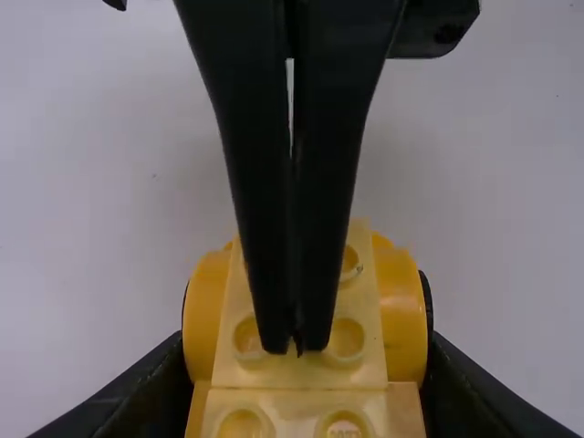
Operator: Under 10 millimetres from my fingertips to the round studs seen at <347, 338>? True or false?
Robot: False
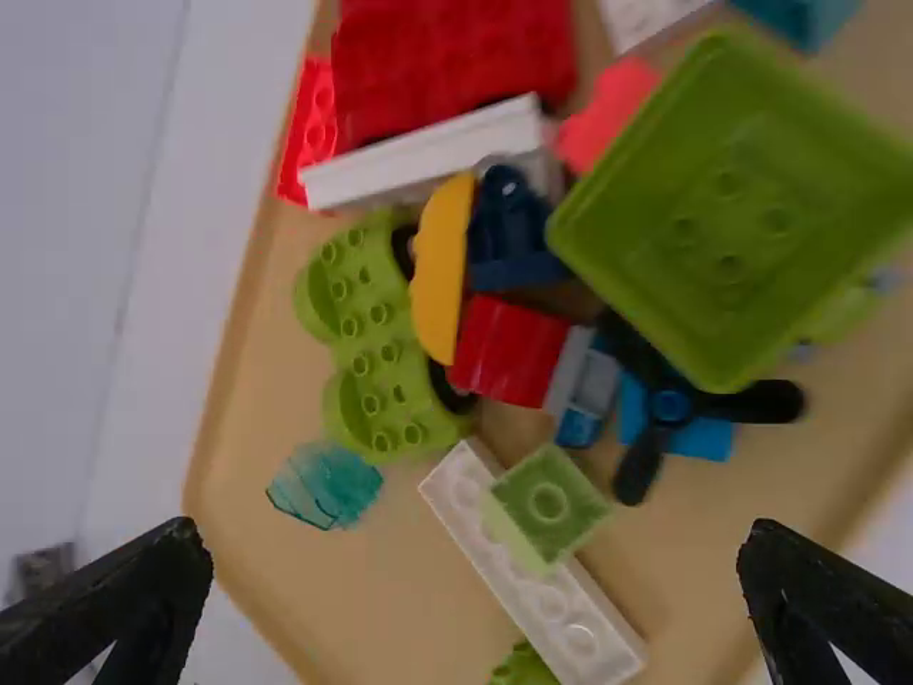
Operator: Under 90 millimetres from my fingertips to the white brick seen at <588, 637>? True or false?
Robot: False
